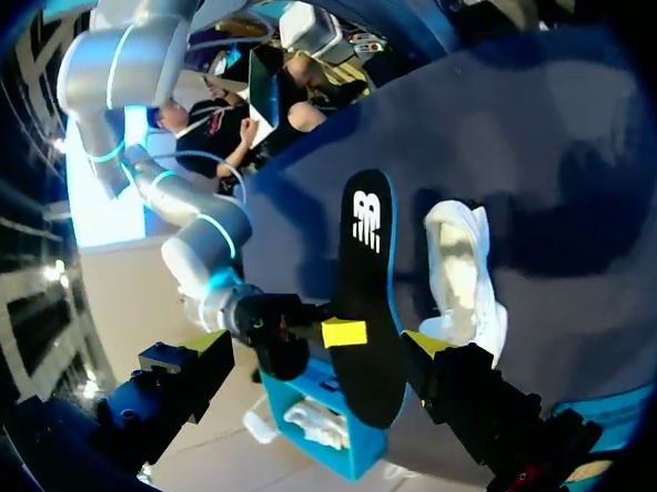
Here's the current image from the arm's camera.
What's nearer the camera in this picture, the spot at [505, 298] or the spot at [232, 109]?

the spot at [505, 298]

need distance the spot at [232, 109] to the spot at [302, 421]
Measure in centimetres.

157.6cm

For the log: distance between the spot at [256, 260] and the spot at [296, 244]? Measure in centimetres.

27.5cm

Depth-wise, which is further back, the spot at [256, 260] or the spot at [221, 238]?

the spot at [256, 260]

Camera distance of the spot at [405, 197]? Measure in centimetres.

41.2cm

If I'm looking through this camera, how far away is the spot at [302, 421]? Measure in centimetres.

57.4cm

